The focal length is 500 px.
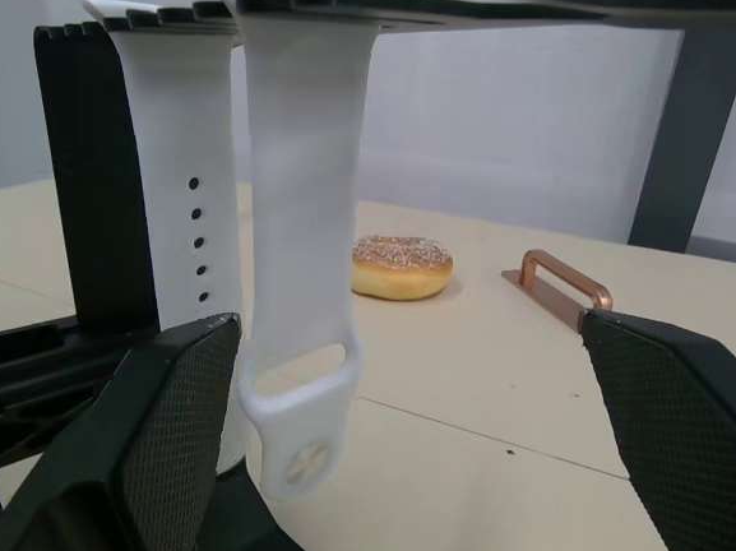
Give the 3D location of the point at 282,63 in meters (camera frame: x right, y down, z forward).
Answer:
(-0.014, -0.034, 0.080)

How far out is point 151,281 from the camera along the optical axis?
13.3 cm

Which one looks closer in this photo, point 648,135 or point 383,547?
point 383,547

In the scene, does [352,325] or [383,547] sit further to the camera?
[383,547]

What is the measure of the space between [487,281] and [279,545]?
31.2 cm

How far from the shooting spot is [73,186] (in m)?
0.115

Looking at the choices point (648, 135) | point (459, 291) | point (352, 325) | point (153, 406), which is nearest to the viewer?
point (153, 406)

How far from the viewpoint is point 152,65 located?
94 millimetres

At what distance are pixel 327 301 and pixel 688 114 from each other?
2.311ft

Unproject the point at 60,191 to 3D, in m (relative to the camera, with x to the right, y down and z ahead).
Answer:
(-0.072, -0.020, 0.114)

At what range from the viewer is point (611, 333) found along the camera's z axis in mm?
91

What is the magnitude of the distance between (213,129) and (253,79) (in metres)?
0.026

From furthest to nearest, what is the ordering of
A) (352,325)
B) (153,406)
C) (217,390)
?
(352,325)
(217,390)
(153,406)

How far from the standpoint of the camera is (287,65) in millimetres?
81

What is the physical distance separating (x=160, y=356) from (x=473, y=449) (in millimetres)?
207

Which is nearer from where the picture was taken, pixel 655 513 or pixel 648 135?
pixel 655 513

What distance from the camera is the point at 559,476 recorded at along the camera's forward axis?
0.764 feet

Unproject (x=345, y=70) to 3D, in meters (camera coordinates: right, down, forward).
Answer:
(-0.004, -0.035, 0.086)

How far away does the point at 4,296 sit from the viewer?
356 mm

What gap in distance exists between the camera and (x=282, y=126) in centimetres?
8.8

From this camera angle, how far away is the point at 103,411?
0.061m

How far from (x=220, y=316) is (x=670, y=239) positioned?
746 millimetres

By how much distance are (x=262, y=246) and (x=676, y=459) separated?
79mm
